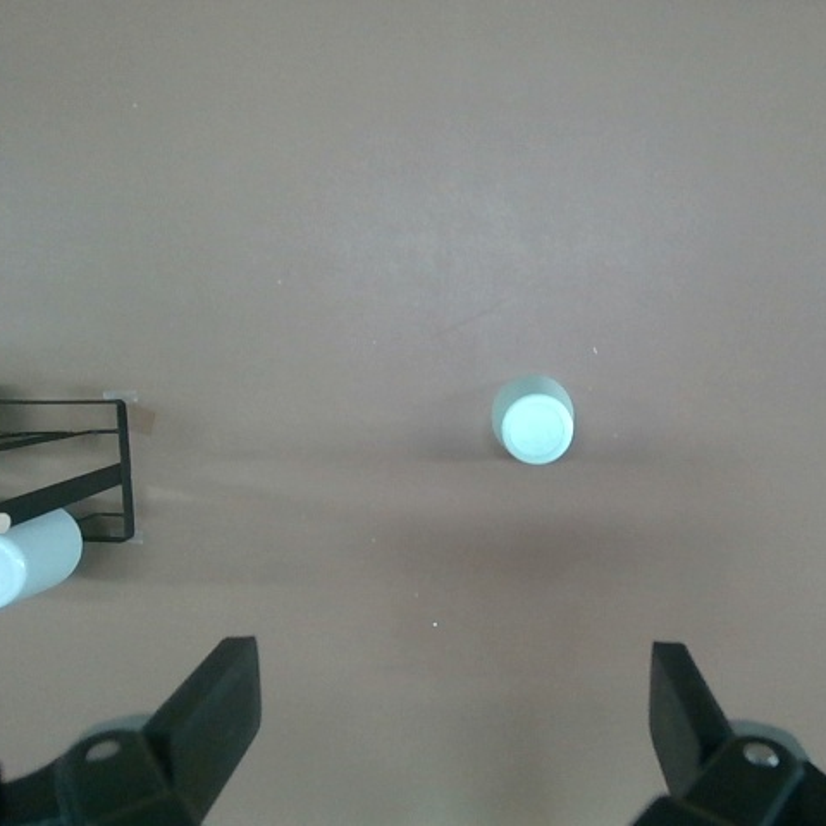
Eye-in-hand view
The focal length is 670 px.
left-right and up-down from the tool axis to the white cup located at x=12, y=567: Left: 12.9 inches; down: 3.1 inches.
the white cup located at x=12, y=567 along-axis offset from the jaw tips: 11.3 inches.
